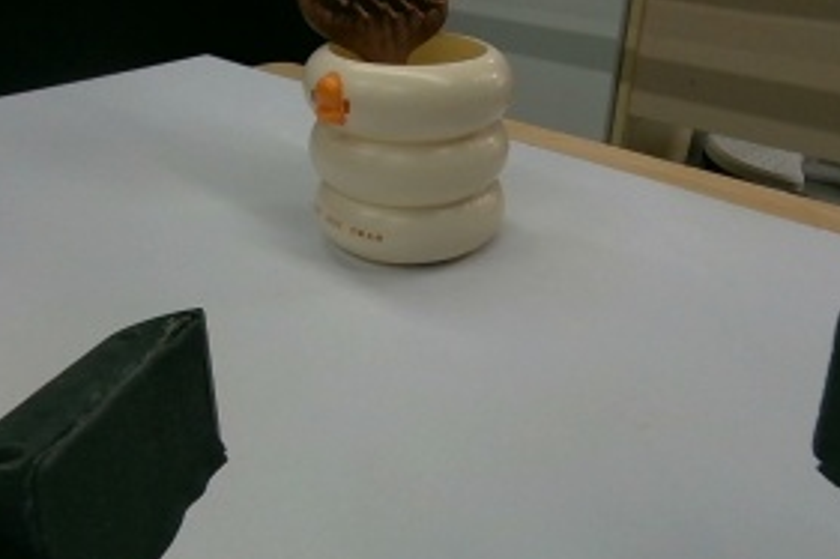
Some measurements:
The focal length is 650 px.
> depth from camera for the cream ringed ceramic holder @ (408,141)
Looks like 11.6 in.
> I'd like to know the width of the cream ringed ceramic holder @ (408,141).
About 3.8 in.
